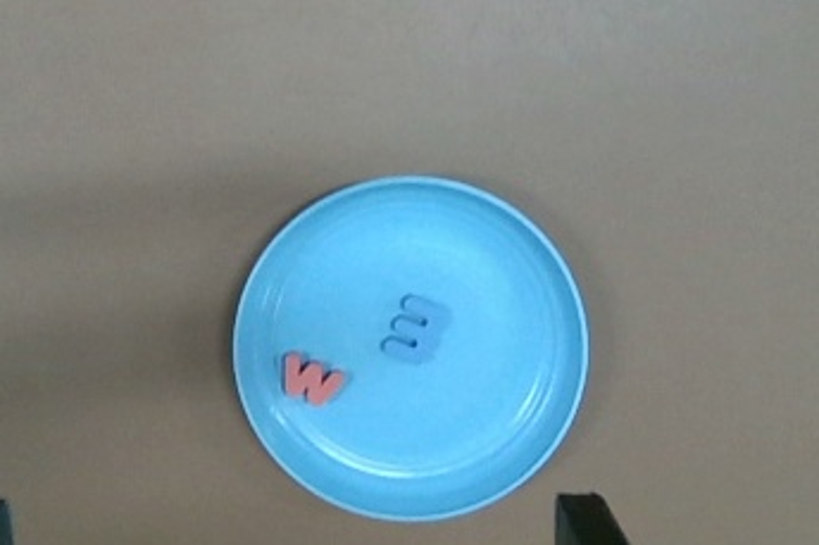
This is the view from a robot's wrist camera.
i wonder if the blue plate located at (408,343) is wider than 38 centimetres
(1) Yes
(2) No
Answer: (2)
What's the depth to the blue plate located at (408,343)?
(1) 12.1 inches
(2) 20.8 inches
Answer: (2)
